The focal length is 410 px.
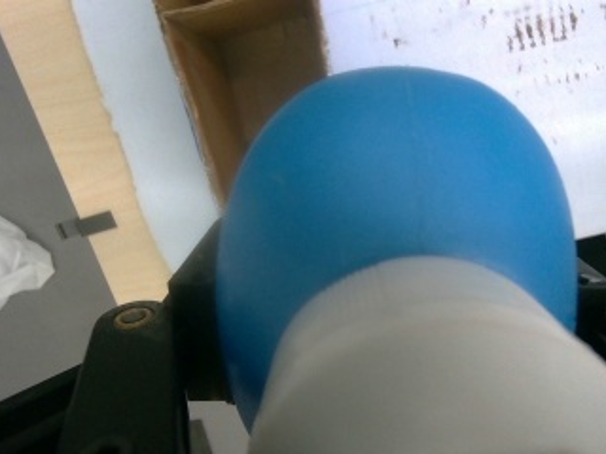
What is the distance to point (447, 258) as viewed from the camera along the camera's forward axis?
0.072m

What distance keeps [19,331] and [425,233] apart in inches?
59.35

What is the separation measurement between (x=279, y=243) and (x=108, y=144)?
0.441 m

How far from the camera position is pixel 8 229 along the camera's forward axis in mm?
1162

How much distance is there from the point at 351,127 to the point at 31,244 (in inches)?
52.30

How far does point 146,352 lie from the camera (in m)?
0.076

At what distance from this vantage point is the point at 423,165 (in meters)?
0.076

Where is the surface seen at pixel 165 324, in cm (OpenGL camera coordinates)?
(-2.8, -2.0, -8.5)

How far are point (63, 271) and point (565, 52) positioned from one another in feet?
4.198

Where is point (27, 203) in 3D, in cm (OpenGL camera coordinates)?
(-74.1, 6.4, -115.3)

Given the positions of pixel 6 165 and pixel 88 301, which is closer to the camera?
pixel 6 165

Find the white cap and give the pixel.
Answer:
[440,369]

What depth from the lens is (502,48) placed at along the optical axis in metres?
0.405

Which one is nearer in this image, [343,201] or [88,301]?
[343,201]

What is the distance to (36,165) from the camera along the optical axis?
1124 millimetres

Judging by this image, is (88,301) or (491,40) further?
(88,301)

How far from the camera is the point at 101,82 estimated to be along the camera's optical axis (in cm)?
43.3

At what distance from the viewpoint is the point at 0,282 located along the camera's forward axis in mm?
1182
